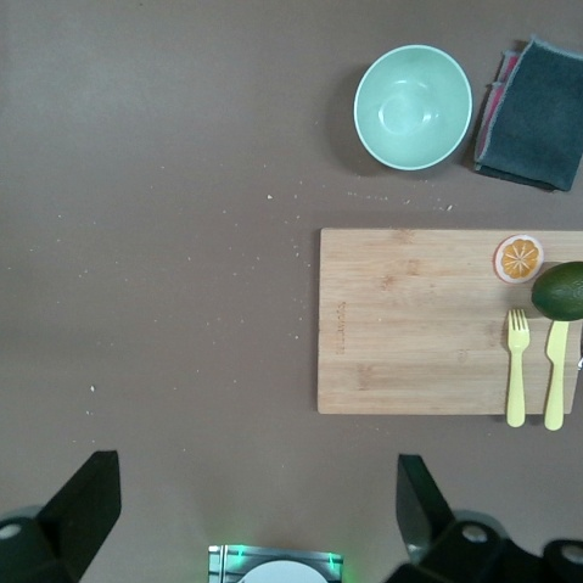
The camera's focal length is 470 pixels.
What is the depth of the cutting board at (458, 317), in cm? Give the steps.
Physical span: about 23.7 cm
Endpoints: (457, 414), (459, 230)
Apparent span = sqrt((459 - 457)^2 + (414 - 230)^2) = 184 px
Depth = focal length * physical span / apparent span = 470 * 23.7 / 184 = 60.5 cm
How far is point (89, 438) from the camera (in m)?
0.633
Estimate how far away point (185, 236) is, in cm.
56.3
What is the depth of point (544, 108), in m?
0.505
